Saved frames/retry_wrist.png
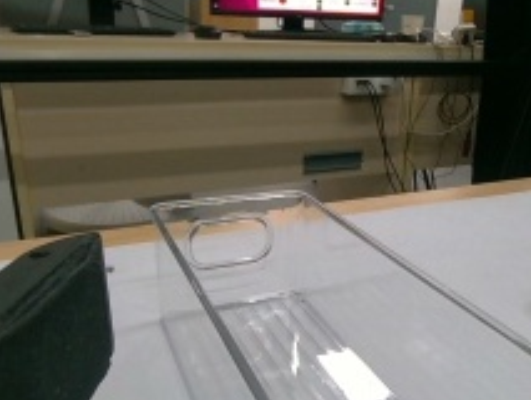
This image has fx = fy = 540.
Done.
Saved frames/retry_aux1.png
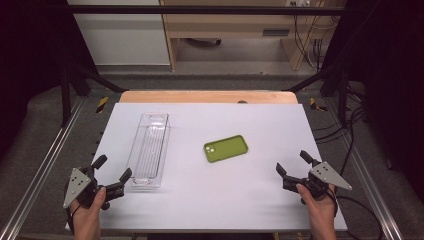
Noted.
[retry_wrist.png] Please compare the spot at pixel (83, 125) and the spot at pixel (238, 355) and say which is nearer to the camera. the spot at pixel (238, 355)
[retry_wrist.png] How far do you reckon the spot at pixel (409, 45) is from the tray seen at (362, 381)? 5.0 feet
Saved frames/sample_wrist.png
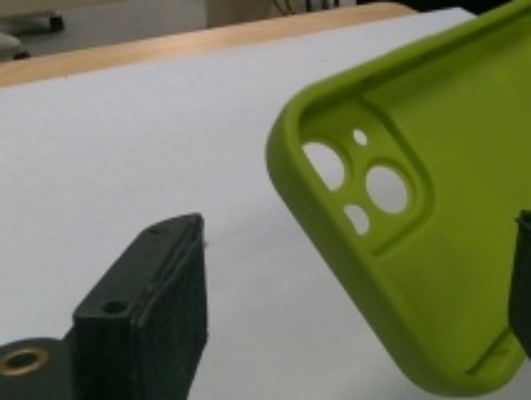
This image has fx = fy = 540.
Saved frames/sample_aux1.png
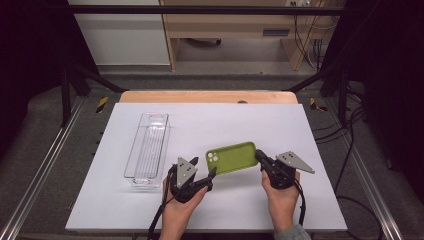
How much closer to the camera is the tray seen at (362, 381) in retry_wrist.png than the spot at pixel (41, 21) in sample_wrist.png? 6.0 feet
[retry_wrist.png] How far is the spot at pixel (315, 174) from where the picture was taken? 5.6 feet
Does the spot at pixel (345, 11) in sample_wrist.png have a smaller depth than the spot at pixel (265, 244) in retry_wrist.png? no
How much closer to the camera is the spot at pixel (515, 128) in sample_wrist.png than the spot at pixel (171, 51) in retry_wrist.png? 4.1 feet
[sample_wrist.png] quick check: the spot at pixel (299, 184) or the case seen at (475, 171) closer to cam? the spot at pixel (299, 184)
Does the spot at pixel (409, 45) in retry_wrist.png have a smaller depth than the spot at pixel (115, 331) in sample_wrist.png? no
